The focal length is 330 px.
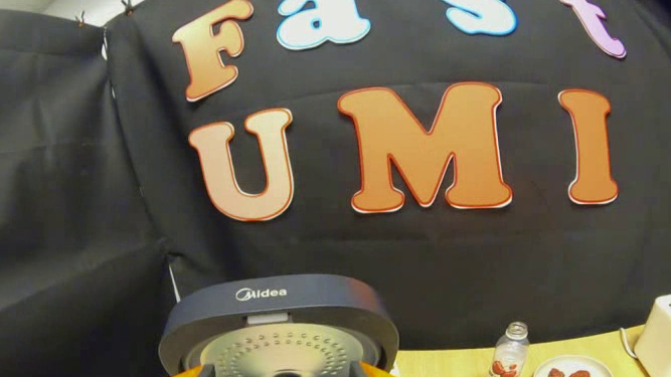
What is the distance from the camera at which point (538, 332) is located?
0.651m

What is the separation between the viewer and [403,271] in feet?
2.482

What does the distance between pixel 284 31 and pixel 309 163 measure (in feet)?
1.356

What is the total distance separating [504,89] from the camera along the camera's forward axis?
2.071 feet

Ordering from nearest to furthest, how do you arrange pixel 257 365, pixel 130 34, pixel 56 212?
pixel 257 365 → pixel 56 212 → pixel 130 34

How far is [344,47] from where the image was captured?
2.364ft

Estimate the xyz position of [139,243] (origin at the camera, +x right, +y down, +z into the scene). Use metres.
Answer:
(-0.622, 0.183, 0.872)

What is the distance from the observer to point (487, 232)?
2.238 feet

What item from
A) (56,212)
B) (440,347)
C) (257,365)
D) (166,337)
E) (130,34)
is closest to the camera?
(166,337)

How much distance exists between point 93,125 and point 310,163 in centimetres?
71.3

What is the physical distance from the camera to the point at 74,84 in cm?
74.4

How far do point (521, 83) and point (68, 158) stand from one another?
1.181m

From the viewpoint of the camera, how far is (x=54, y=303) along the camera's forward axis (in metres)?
0.500

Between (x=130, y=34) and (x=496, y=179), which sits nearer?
(x=496, y=179)

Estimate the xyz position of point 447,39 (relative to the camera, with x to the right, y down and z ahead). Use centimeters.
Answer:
(27.4, -40.2, 65.0)

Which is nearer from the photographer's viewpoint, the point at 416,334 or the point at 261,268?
the point at 416,334

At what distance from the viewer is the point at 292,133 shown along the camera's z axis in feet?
2.619

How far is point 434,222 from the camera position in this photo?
2.358 feet

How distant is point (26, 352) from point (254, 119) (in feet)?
2.887

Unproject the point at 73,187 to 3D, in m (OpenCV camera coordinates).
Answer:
(-0.710, -0.040, 0.676)

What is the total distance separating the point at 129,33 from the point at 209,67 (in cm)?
46.6

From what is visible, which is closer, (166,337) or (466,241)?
(166,337)

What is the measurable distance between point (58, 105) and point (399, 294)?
1152 mm
